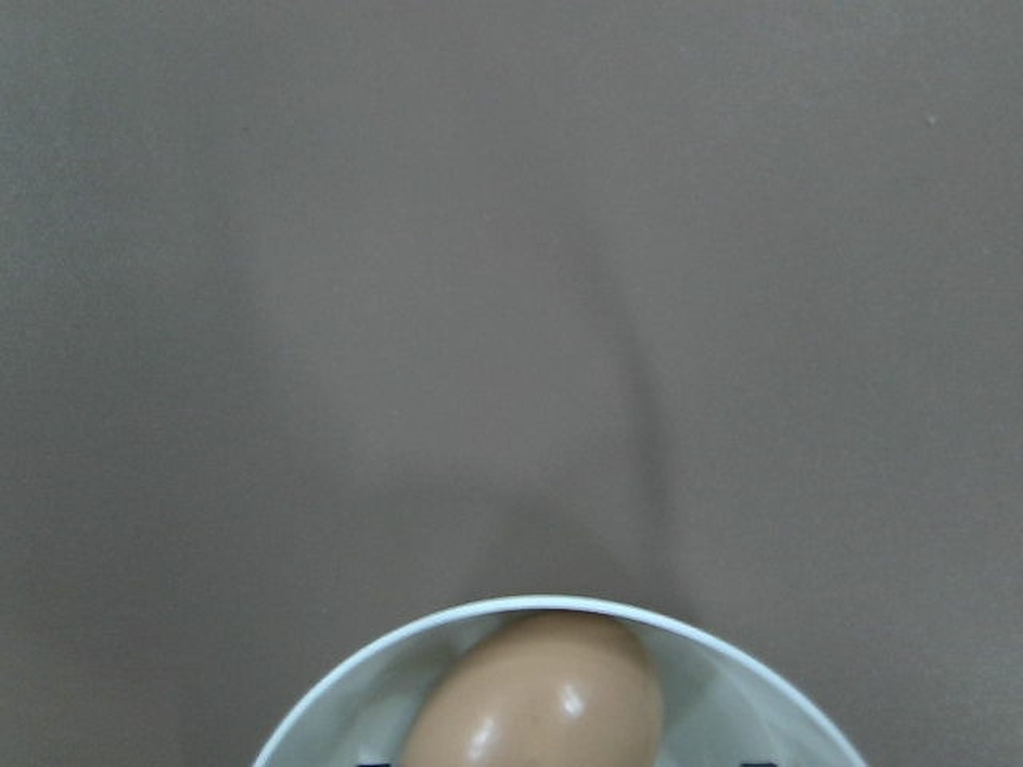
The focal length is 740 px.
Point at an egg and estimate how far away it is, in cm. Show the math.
Position in the image: (560, 691)
Endpoints: (437, 688), (659, 688)
Apparent size = 659 - 437 = 222 px
Actual size ~ 4.4 cm
Distance from the camera = focal length * actual size / apparent size = 740 * 4.4 / 222 = 14.7 cm
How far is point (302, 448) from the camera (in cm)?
17.9
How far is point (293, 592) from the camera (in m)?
0.178
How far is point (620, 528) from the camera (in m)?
0.171
